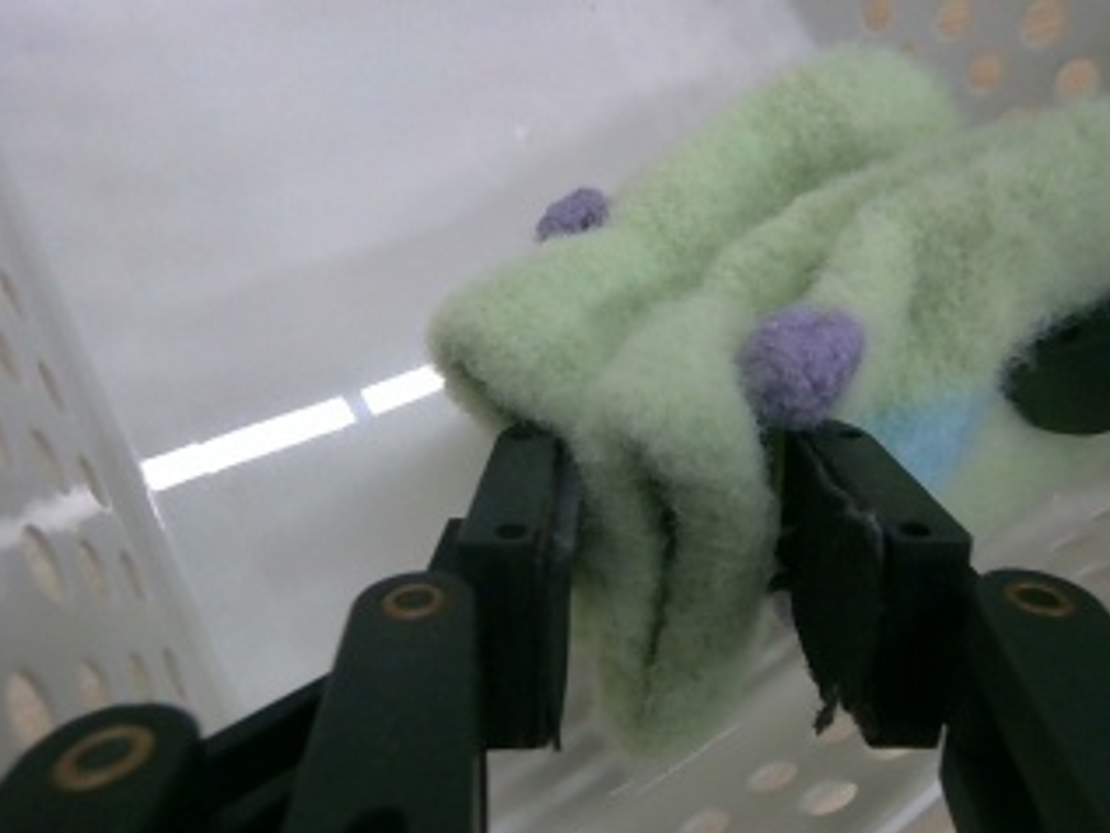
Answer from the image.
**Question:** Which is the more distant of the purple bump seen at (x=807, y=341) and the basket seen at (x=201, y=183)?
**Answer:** the basket

